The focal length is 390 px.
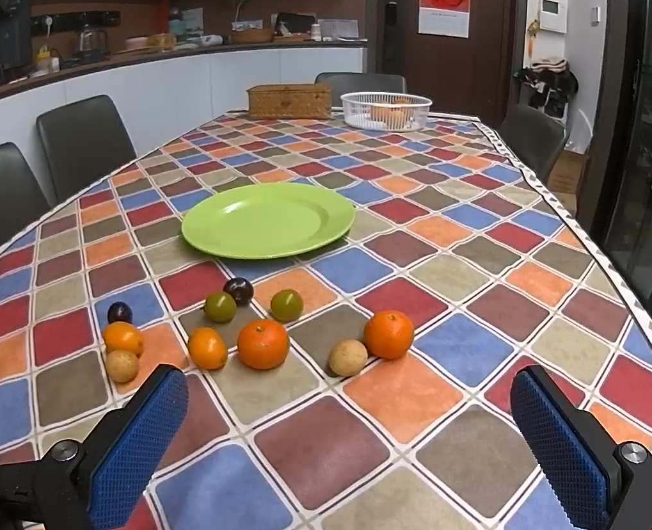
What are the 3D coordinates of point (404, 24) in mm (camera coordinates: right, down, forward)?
(486, -1548, 2175)

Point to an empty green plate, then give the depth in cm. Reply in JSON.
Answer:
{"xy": [267, 220], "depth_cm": 51.6}

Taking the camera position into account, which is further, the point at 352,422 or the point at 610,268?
the point at 610,268

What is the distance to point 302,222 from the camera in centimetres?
51.0

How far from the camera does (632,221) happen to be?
1.499 metres

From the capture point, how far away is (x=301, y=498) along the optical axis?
0.207m

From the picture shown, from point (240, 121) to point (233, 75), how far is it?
117.1 centimetres

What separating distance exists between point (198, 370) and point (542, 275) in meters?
0.373

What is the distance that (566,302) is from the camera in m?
0.361

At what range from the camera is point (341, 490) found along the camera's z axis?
21.2cm

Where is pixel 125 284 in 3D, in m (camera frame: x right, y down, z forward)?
(-0.223, 0.023, 0.398)

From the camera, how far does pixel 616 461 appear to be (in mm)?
59

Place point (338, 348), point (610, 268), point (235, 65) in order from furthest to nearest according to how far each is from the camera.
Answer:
point (235, 65)
point (610, 268)
point (338, 348)

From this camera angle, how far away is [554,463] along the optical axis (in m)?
0.076

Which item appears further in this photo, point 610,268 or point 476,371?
point 610,268

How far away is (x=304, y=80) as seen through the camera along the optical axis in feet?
6.703

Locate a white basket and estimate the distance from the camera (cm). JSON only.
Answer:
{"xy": [386, 110], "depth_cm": 97.2}

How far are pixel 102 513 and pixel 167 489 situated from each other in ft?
0.590

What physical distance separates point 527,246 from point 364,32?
2.110 m

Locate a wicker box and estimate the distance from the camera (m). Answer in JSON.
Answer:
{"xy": [288, 100], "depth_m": 1.119}
